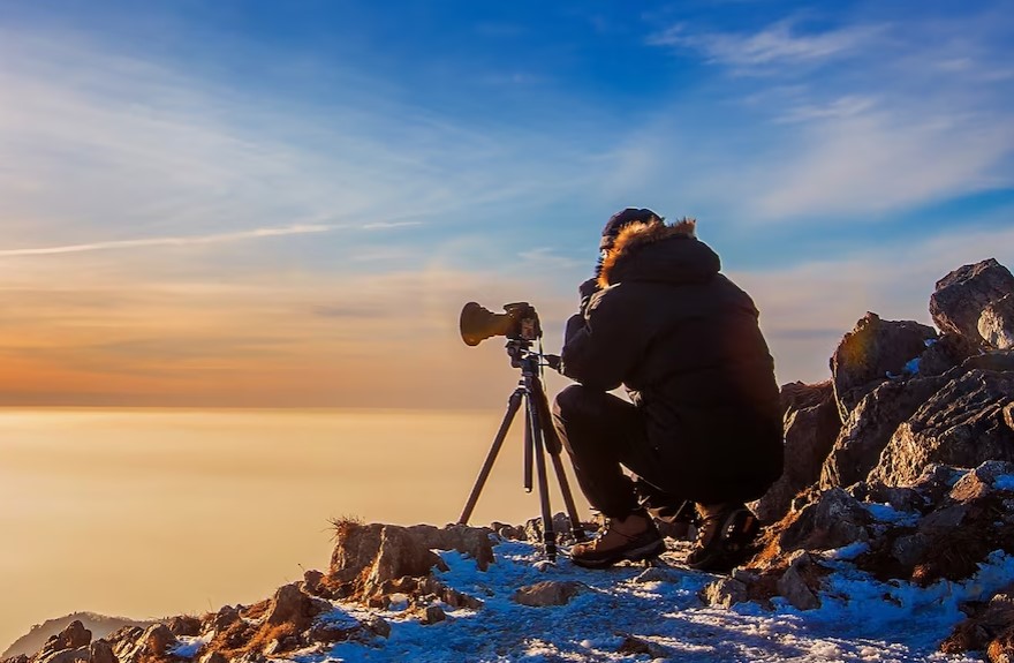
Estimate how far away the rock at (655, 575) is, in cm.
732.8
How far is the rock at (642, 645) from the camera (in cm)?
577.7
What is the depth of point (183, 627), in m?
7.543
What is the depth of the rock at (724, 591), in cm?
680.5
